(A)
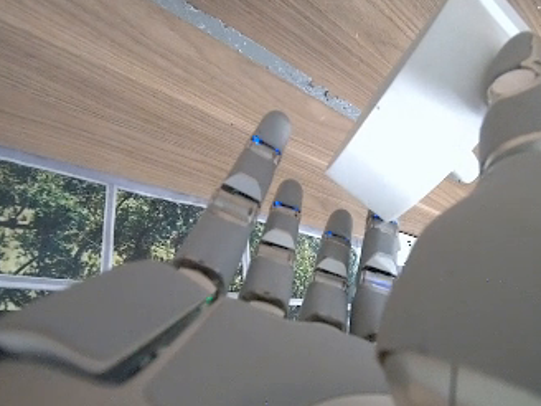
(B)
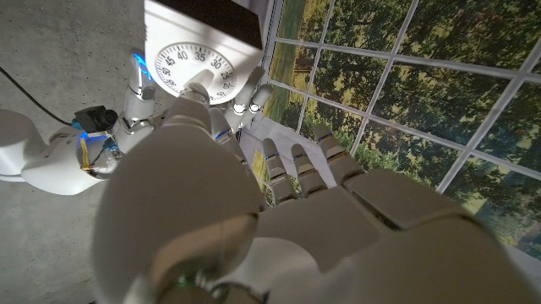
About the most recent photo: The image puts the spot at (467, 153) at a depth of 364 mm.
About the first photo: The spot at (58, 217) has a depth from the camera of 492 mm.
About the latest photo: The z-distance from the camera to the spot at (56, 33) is 571 mm.
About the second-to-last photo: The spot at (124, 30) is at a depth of 379 mm.
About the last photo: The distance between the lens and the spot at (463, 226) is 51 mm.
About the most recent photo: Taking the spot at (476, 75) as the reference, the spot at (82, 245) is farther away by 538 mm.
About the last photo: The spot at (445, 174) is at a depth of 393 mm.
